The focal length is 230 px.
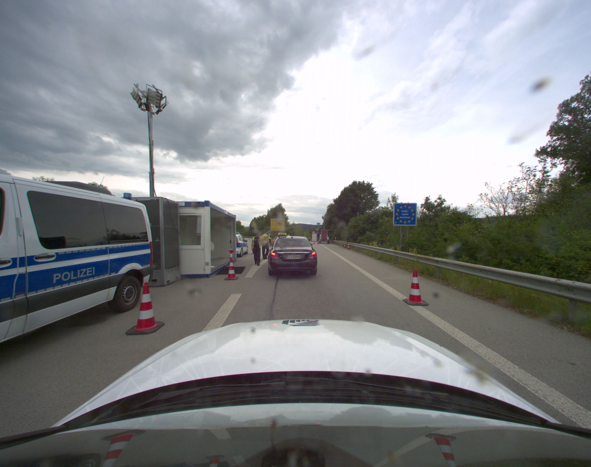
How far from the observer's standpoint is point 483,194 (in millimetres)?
11498

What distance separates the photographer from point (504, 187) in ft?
38.5

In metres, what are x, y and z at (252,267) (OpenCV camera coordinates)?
(-2.00, 1.58, 10.58)

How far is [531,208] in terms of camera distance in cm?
869

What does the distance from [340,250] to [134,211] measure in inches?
755

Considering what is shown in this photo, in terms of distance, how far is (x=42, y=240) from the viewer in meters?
3.05

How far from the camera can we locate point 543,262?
663 centimetres

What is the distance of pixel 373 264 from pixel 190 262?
8.63 metres

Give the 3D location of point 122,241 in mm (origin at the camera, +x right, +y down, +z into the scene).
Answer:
(-3356, 147, 4421)

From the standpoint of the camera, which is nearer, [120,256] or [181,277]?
[120,256]

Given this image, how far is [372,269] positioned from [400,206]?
715 centimetres

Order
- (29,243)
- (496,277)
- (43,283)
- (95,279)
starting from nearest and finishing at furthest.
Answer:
(29,243) < (43,283) < (95,279) < (496,277)

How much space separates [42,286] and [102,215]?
6.65 feet

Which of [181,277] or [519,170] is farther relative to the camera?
[519,170]

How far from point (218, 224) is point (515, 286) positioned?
13551 millimetres

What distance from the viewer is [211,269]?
856cm

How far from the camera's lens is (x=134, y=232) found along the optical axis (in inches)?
193

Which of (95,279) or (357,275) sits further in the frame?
(357,275)

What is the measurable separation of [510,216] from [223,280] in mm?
12800

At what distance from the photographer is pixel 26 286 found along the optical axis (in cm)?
282

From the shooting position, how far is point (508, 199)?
11.4 metres

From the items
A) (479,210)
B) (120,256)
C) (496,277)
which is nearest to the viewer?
(120,256)

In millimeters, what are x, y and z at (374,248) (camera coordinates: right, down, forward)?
(5634, 1059, 16056)
